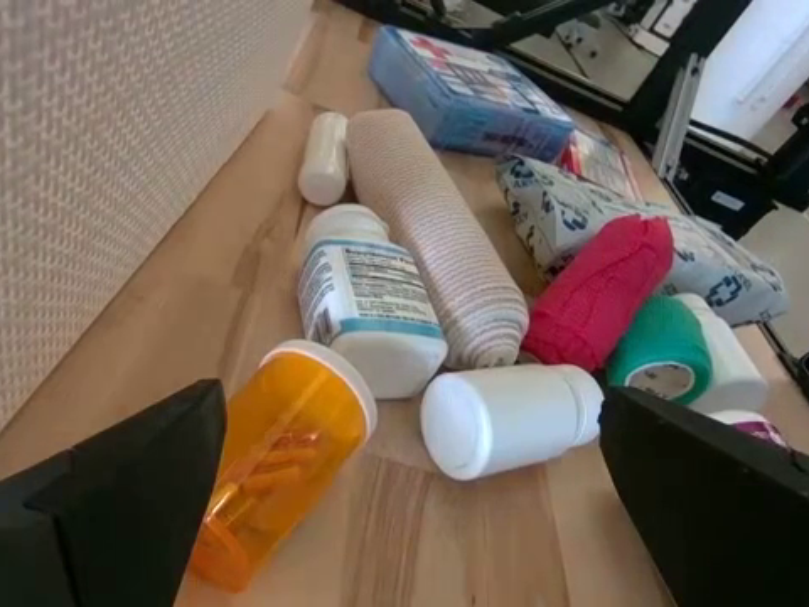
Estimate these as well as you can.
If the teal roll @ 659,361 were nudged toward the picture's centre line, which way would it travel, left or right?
Left
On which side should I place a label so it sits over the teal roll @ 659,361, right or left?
Right
